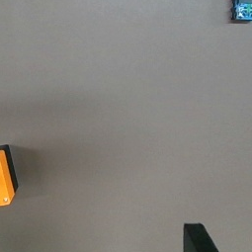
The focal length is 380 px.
Find the distance between the spot at pixel (171, 36) and the spot at pixel (31, 16).
1: 41.8 cm 2: 21.9 cm
-> 2
How far from the camera would you say the spot at pixel (206, 225) is?
1: 67.3 cm 2: 129.8 cm
-> 1
What's the z-distance of the spot at pixel (171, 36) from the camera?
1: 59.1 cm 2: 29.3 cm 3: 20.6 cm 4: 41.6 cm
-> 1
